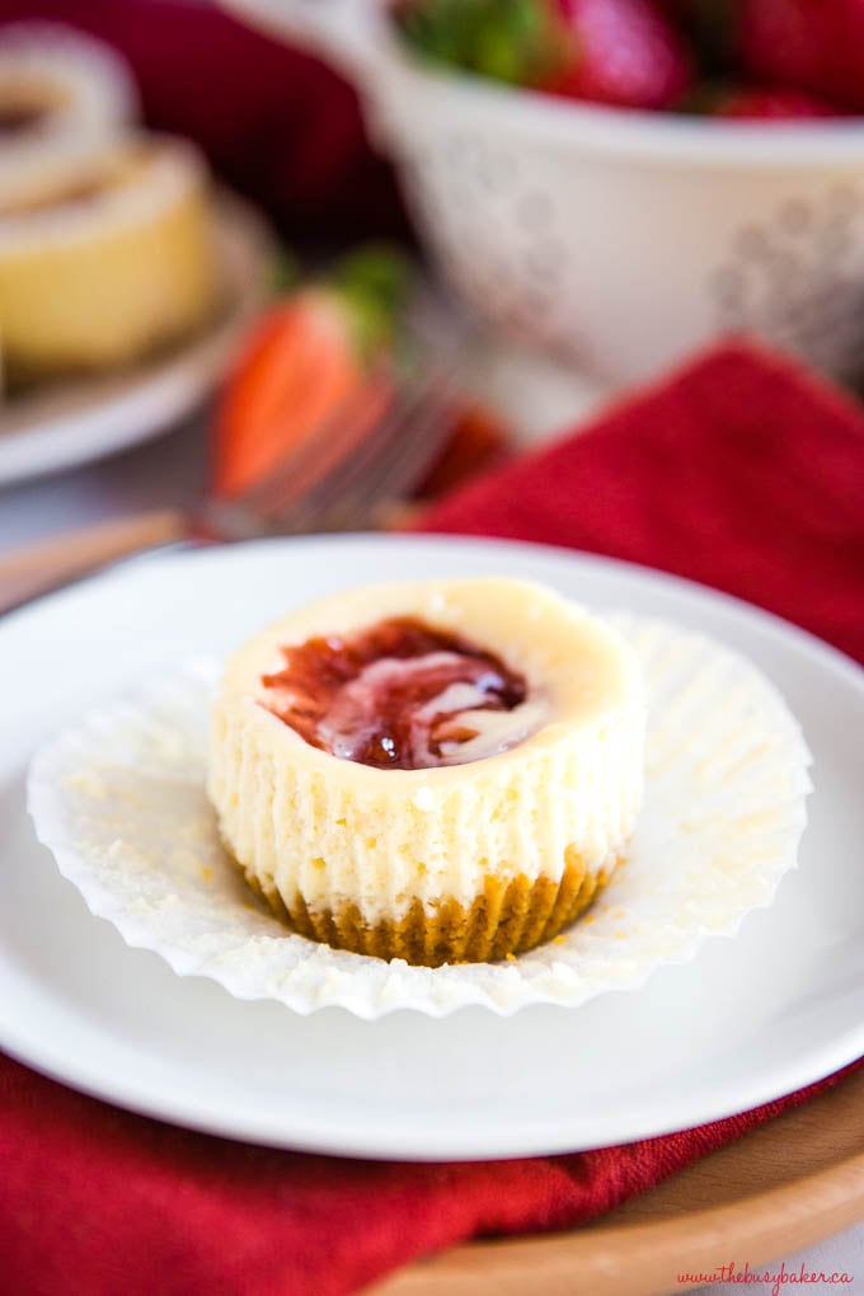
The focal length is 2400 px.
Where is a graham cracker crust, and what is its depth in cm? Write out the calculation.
Location: (451, 919)
Endpoints: (277, 916), (596, 896)
Size in pixels = sqrt((596 - 277)^2 + (916 - 896)^2) = 320 px
True size: about 4.5 cm
Depth = focal length * true size / size in pixels = 2400 * 4.5 / 320 = 33.8 cm
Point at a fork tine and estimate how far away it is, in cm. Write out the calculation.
Location: (357, 463)
Endpoints: (290, 529), (435, 386)
Size in pixels = sqrt((435 - 290)^2 + (529 - 386)^2) = 204 px
True size: about 4.4 cm
Depth = focal length * true size / size in pixels = 2400 * 4.4 / 204 = 51.8 cm
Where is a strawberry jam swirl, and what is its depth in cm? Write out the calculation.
Location: (402, 698)
Endpoints: (262, 682), (544, 710)
Size in pixels = sqrt((544 - 262)^2 + (710 - 682)^2) = 283 px
True size: about 4.1 cm
Depth = focal length * true size / size in pixels = 2400 * 4.1 / 283 = 34.8 cm
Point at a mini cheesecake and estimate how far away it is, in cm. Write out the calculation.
Location: (430, 765)
Endpoints: (209, 792), (641, 741)
Size in pixels = sqrt((641 - 209)^2 + (792 - 741)^2) = 435 px
True size: about 6.1 cm
Depth = focal length * true size / size in pixels = 2400 * 6.1 / 435 = 33.7 cm
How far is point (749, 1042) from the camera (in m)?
0.311
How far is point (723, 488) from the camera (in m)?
0.450
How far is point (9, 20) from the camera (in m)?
0.738
